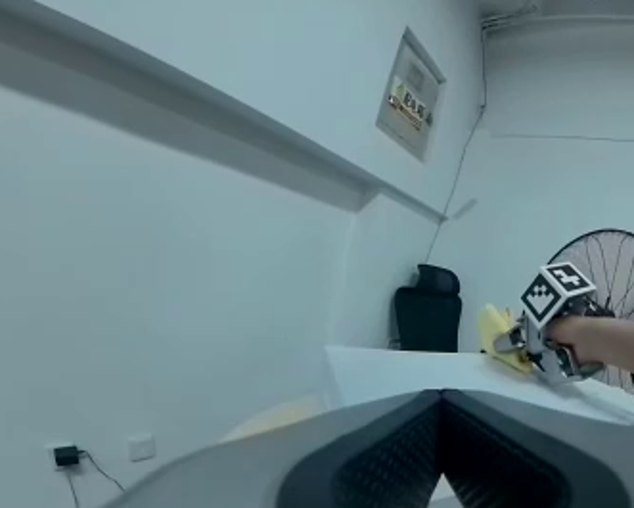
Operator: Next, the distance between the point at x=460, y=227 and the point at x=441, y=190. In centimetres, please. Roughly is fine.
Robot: Roughly 30 centimetres in a straight line.
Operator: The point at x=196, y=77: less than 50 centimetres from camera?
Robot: No
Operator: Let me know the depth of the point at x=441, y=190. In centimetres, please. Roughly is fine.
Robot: Looks like 158 centimetres.
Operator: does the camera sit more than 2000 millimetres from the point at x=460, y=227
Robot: No
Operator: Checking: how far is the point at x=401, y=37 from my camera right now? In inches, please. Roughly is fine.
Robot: I'd estimate 44 inches.
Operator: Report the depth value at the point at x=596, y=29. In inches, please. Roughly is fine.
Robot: Maybe 40 inches.
